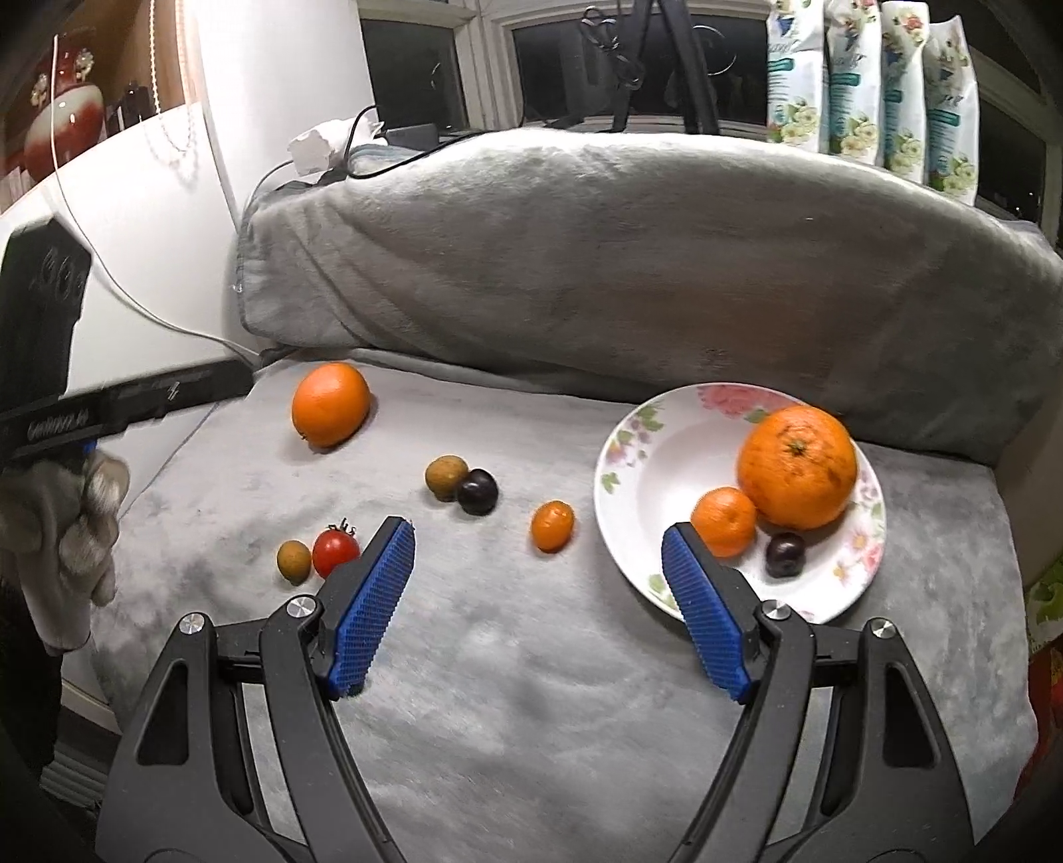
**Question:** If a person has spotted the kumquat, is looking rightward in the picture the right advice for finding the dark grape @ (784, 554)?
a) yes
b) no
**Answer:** a) yes

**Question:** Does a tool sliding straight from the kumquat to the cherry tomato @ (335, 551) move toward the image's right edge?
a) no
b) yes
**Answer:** a) no

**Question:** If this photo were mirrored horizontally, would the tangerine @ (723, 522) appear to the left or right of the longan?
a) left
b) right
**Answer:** a) left

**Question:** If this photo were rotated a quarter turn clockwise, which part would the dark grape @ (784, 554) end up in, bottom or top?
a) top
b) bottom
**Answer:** b) bottom

